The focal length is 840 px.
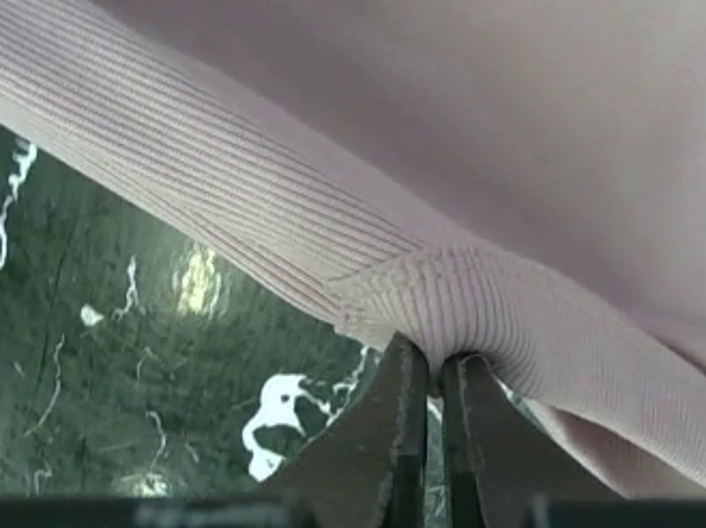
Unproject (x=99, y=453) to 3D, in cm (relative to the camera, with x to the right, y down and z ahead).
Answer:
(-7.1, 5.4, 24.8)

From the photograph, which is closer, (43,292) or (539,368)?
(539,368)

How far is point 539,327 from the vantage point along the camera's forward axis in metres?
0.147

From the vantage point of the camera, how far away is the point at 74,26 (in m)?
0.152

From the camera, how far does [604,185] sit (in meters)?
0.188

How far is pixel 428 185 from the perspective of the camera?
0.196 meters

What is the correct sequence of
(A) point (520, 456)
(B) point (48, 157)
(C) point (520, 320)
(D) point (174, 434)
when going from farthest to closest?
(D) point (174, 434), (B) point (48, 157), (C) point (520, 320), (A) point (520, 456)

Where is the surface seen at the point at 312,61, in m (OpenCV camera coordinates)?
(-0.009, -0.046, 0.193)

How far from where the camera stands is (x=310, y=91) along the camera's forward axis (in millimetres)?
195

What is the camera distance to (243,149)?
14.7 cm

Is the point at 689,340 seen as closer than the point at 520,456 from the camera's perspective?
No

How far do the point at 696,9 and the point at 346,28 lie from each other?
7.7cm

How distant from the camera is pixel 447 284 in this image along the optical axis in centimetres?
14.1

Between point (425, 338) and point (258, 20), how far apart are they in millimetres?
91

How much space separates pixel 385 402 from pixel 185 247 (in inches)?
4.81

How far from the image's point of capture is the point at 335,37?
0.191 meters

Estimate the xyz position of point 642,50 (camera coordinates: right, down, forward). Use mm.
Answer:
(63, -47, 177)

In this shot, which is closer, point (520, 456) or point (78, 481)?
point (520, 456)

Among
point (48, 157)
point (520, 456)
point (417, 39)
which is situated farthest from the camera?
point (48, 157)

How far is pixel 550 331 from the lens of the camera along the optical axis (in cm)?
14.9

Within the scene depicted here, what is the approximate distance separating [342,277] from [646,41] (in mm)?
87

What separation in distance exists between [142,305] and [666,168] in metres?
0.137

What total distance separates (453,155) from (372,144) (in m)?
0.019
